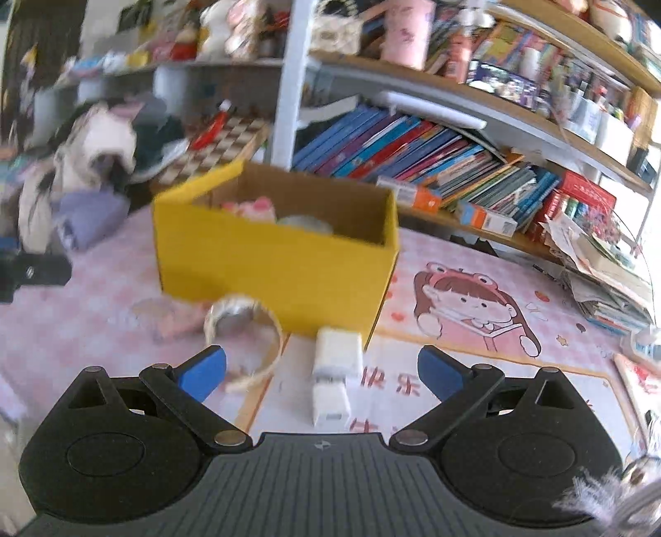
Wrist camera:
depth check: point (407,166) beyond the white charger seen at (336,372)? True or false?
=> true
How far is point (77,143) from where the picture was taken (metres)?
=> 0.412 m
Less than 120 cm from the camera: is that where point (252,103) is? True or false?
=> true
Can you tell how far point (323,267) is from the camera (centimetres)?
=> 26.7 cm
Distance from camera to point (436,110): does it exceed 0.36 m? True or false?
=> true
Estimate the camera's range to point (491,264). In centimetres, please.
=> 56.3 cm
